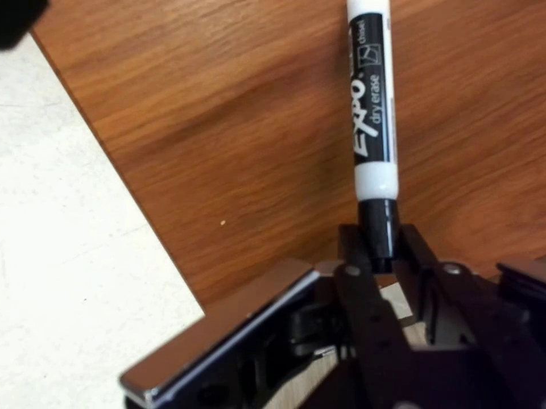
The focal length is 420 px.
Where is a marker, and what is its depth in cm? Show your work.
Position in the image: (369, 17)
Edges: (353, 136), (395, 134)
Apparent span = sqrt((395 - 353)^2 + (136 - 134)^2) = 42 px
Real span ≈ 1.6 cm
Depth = focal length * real span / apparent span = 420 * 1.6 / 42 = 16.0 cm
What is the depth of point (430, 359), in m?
0.089
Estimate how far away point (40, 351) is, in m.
1.062
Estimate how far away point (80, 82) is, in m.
0.199
